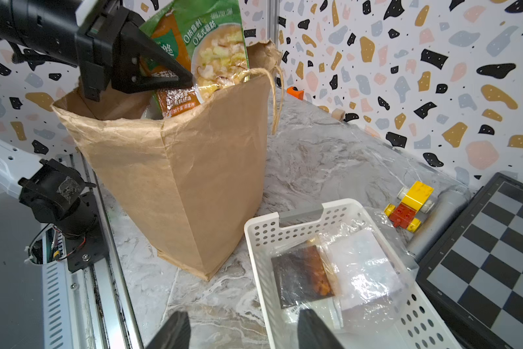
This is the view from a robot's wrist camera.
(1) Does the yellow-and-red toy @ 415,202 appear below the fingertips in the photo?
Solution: no
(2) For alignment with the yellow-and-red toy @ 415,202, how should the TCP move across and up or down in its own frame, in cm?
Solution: 31.7 cm right; 10.6 cm down
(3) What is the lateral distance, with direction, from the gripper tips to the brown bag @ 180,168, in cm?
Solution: 7.2 cm left
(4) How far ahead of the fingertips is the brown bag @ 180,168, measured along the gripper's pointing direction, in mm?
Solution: about 163 mm
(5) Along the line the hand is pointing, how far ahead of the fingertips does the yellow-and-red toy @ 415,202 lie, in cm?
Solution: about 30.1 cm
